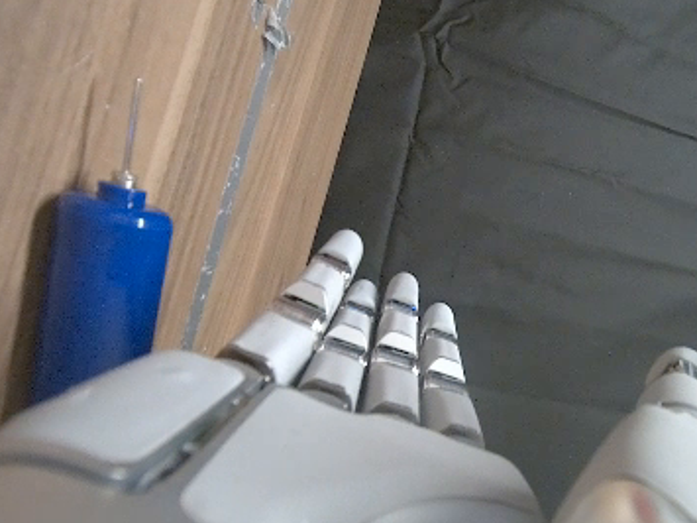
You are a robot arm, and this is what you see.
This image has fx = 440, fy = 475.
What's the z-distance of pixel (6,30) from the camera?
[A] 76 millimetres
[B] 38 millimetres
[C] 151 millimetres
C
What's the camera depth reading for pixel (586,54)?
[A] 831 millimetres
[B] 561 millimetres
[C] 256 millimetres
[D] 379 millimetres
B
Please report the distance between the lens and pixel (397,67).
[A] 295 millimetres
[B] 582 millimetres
B
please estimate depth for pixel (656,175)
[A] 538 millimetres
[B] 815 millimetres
A
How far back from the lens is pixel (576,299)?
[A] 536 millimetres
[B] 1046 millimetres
A
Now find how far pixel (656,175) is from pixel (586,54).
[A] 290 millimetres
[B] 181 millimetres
B
